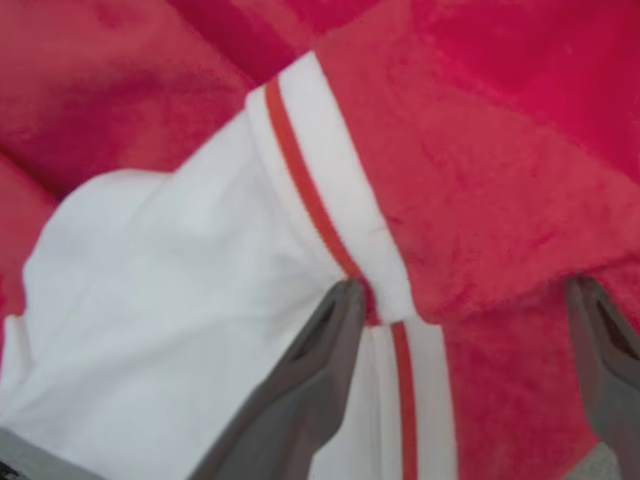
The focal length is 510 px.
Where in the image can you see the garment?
(445, 88)

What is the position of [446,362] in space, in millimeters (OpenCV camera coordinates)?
(29, 29, 114)

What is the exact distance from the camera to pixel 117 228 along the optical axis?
131mm

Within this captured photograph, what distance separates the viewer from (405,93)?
104 millimetres

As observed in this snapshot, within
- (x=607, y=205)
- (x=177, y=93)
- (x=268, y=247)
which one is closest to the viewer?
(x=607, y=205)

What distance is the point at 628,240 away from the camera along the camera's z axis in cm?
9.1

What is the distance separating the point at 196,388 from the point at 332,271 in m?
0.043

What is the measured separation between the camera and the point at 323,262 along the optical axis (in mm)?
108

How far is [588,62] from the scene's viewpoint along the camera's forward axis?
0.364 ft

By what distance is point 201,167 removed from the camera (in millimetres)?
119

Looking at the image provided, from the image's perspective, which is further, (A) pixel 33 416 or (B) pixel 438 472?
(A) pixel 33 416

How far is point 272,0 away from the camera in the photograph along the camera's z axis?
14.4 cm

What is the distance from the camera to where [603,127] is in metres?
0.103

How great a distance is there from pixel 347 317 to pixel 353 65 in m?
0.051

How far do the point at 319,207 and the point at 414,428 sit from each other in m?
0.054

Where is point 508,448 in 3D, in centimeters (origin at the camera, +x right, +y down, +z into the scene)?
(4.4, 5.1, 11.4)

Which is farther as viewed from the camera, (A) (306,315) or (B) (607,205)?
(A) (306,315)

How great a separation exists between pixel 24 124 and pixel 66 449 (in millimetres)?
84
